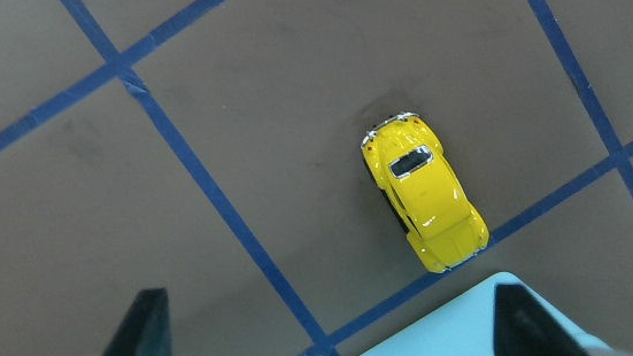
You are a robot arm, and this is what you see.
Input: What's the left-right separation from the fingertips to the yellow beetle car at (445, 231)? Report lengths in mm. Positive means left.
Output: -83
Input: Would the gripper still be short of the yellow beetle car after advancing 210 millimetres in the direction it points?
Output: No.
